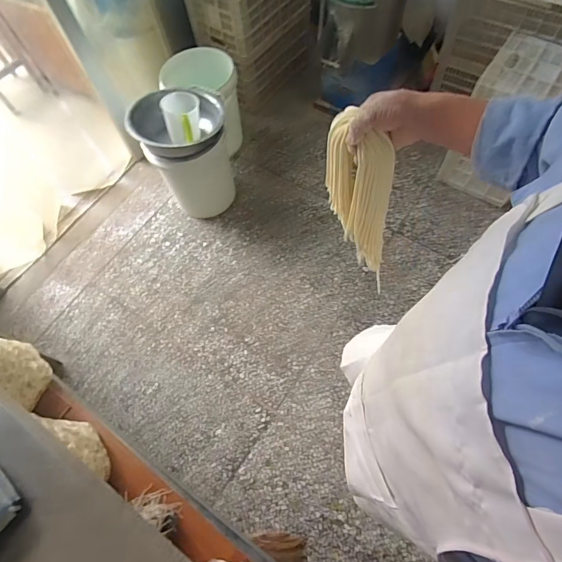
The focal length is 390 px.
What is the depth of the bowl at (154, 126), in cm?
144.7
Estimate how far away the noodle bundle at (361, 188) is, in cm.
65.3
